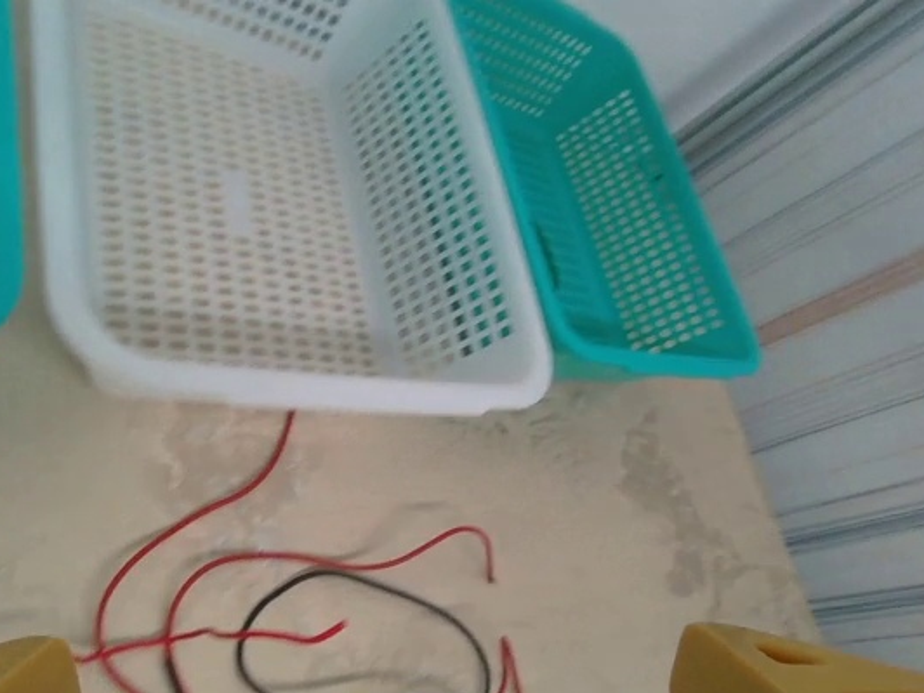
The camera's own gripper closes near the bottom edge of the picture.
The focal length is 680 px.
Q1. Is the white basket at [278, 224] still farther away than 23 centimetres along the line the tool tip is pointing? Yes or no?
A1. yes

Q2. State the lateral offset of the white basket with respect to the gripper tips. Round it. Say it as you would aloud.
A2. left: six centimetres

